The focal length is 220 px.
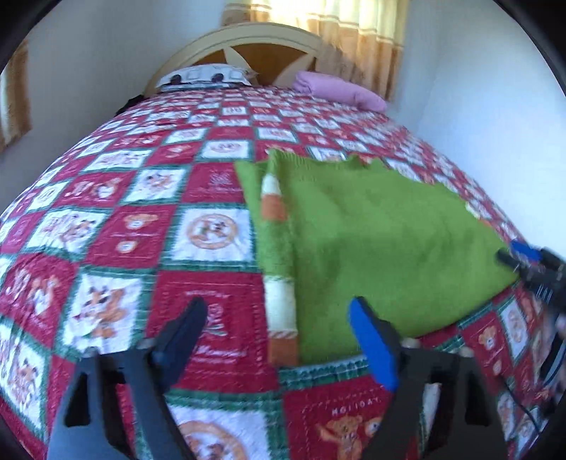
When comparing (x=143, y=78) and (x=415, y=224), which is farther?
(x=143, y=78)

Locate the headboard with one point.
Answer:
(247, 46)

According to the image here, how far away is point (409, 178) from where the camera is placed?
0.361 m

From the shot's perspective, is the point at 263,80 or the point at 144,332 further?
the point at 263,80

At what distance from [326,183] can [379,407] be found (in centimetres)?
24.3

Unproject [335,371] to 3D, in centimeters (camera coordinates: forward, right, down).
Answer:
(12.5, 4.0, 8.9)

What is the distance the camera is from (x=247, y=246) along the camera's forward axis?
19.8cm

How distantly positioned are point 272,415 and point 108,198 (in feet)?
1.013

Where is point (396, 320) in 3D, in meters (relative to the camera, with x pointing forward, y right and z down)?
(0.149, 0.098, 0.064)

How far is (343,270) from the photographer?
17.0 cm

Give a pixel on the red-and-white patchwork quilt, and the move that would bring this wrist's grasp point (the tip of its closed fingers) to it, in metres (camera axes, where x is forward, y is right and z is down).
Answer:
(123, 226), offset (0.065, -0.167, -0.051)

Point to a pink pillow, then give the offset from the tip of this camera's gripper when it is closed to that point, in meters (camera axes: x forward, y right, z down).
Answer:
(339, 90), offset (0.865, 0.366, -0.911)

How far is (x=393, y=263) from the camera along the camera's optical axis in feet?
0.593

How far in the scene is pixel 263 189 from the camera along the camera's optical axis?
0.698 ft

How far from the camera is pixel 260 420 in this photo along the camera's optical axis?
3.78 inches

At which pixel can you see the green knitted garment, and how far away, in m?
(371, 241), 0.193 m

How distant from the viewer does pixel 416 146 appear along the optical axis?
67.8cm

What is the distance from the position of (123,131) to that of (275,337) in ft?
2.095

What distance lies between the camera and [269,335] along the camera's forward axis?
13.0 centimetres

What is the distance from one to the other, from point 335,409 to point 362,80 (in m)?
1.939

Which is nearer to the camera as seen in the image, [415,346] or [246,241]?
[415,346]
